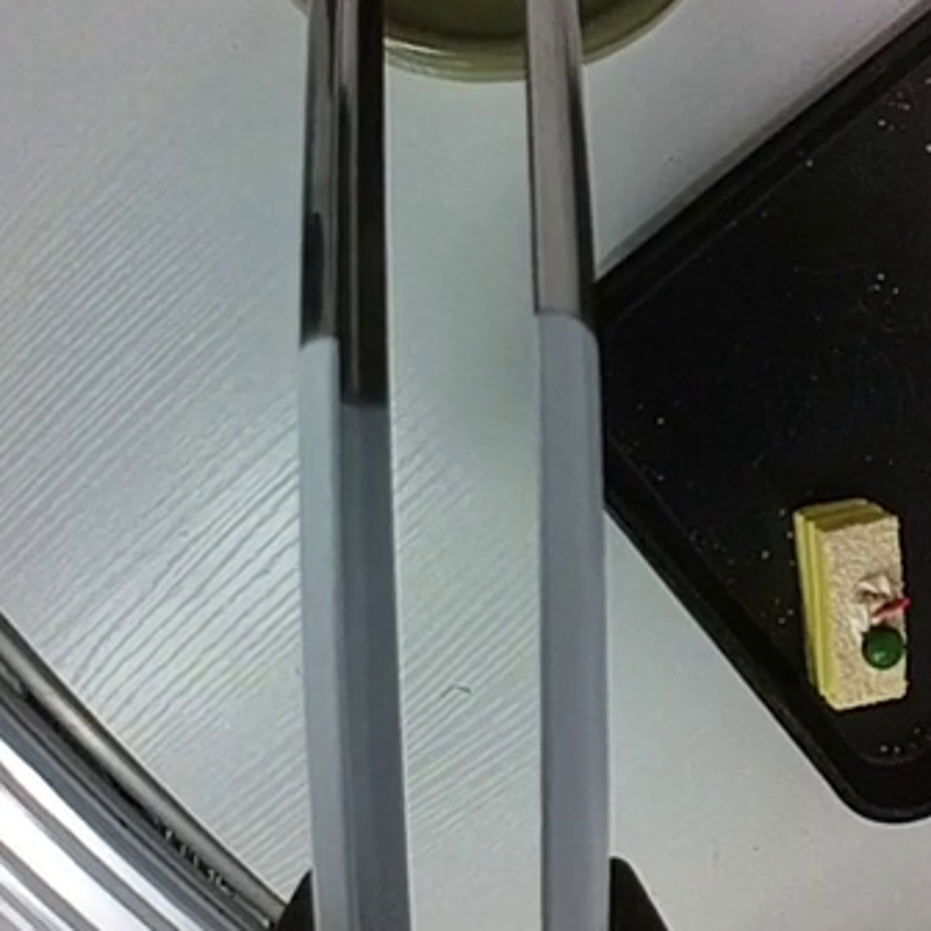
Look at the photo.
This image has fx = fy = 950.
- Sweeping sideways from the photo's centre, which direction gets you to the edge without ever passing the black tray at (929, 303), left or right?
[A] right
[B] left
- B
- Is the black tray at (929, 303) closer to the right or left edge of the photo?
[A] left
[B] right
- B
